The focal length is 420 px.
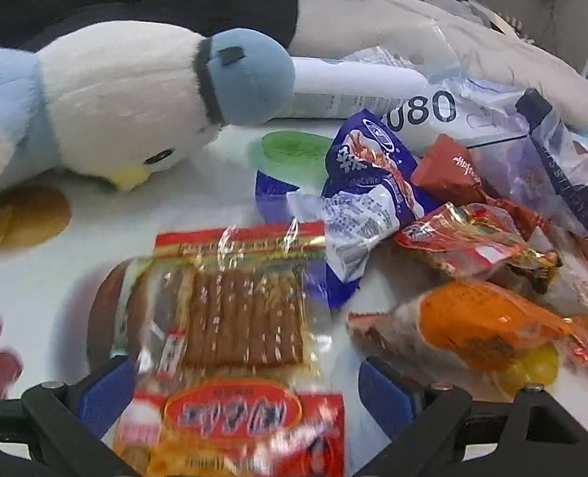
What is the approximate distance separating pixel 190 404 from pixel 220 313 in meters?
0.049

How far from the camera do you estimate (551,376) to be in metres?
0.219

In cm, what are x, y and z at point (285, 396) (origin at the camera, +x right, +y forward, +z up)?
(-0.3, 16.7, -6.6)

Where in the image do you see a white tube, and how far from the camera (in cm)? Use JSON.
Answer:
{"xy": [361, 88], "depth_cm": 37.2}

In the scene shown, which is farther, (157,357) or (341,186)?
(341,186)

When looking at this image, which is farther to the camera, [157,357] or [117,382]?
[157,357]

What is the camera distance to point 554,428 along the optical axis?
76 mm

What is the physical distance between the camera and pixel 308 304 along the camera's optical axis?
0.669 ft

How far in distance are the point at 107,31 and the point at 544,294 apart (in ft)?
0.983

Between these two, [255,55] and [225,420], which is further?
[255,55]

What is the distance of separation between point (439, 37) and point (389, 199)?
32.1cm

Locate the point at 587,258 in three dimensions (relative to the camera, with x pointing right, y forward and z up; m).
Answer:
(0.287, 0.335, -0.013)

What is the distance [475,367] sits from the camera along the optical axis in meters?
0.186

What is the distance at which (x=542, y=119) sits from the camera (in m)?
0.311

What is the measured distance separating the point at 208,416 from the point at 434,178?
23.8 cm

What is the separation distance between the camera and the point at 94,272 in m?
0.210

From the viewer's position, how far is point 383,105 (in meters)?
0.385

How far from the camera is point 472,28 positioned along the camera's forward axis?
0.740m
